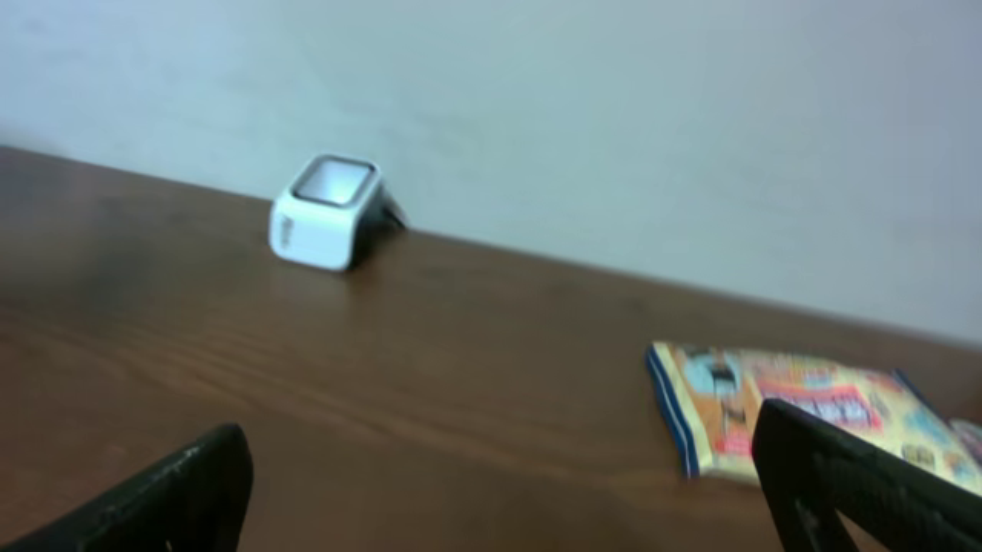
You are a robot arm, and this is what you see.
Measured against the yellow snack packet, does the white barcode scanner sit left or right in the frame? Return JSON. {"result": "left"}
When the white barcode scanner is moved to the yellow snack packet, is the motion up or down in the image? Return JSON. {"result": "down"}
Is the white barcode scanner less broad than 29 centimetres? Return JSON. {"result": true}
